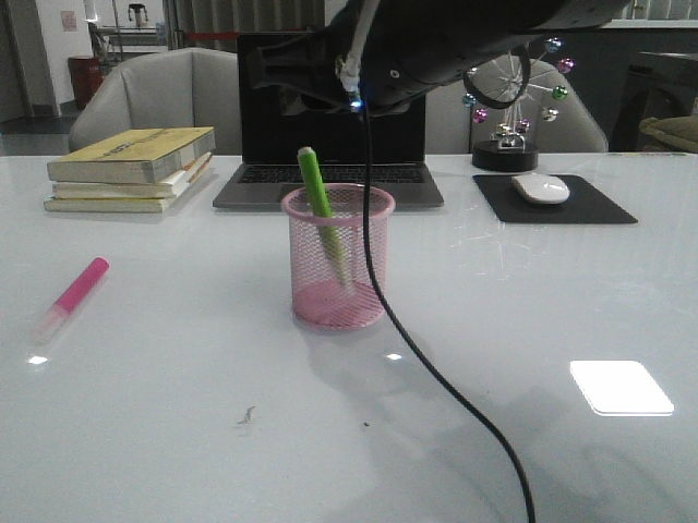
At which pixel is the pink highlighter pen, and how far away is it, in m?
(74, 296), 0.463 m
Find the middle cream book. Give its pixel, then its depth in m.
(169, 185), 0.698 m
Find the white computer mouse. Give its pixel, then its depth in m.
(534, 187), 0.703 m
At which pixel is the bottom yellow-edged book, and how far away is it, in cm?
(53, 204), 69.7 cm
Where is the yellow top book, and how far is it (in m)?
(97, 157), 0.726 m
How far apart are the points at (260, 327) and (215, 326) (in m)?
0.038
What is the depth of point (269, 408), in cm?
35.6
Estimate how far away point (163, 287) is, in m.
0.513
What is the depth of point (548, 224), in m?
0.648
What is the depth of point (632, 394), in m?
0.363
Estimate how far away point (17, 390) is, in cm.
37.2
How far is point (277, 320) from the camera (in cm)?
45.5
